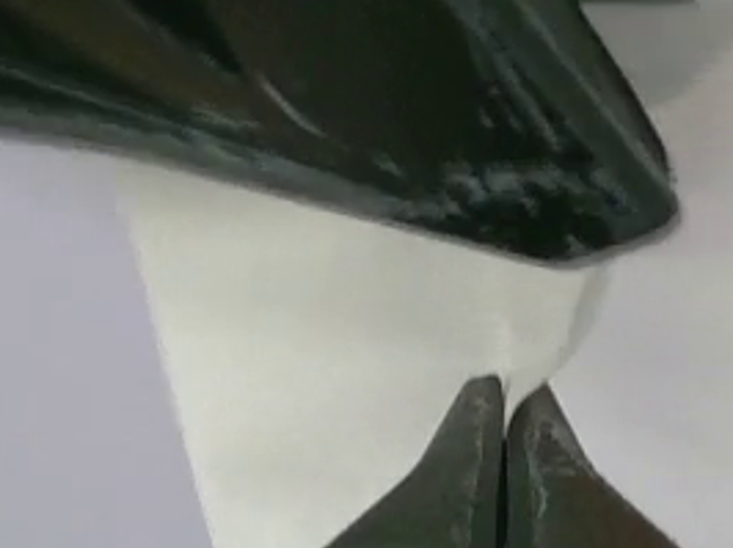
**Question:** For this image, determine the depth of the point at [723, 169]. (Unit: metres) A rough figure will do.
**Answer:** 0.44 metres

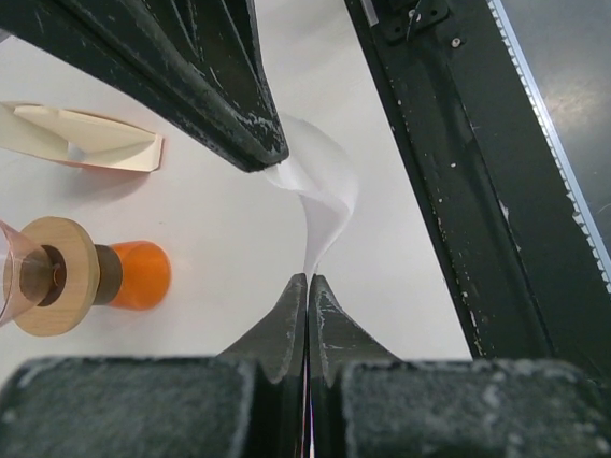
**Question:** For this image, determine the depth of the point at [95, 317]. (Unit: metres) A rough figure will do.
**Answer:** 0.57 metres

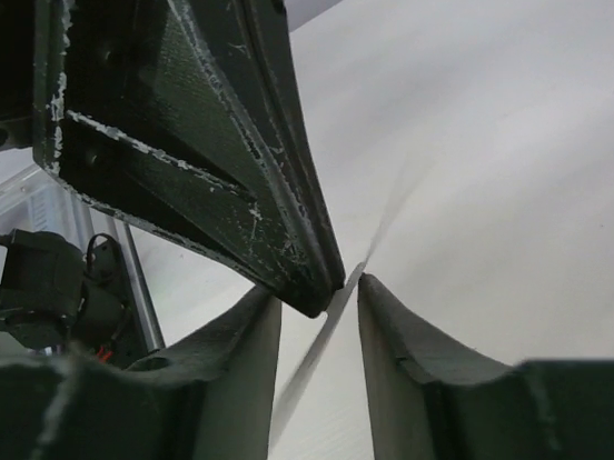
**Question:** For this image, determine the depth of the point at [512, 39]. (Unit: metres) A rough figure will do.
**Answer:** 0.48 metres

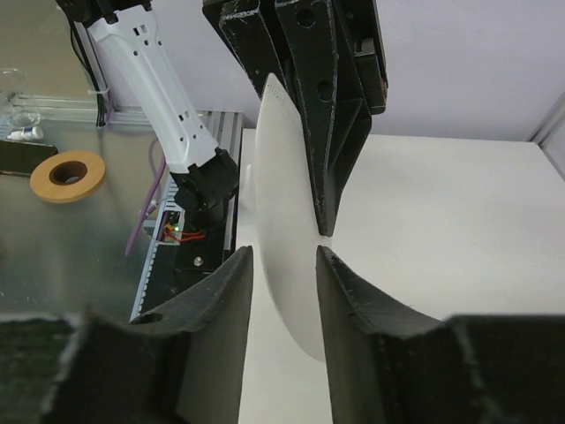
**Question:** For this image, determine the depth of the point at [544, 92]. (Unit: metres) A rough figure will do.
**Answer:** 0.75 metres

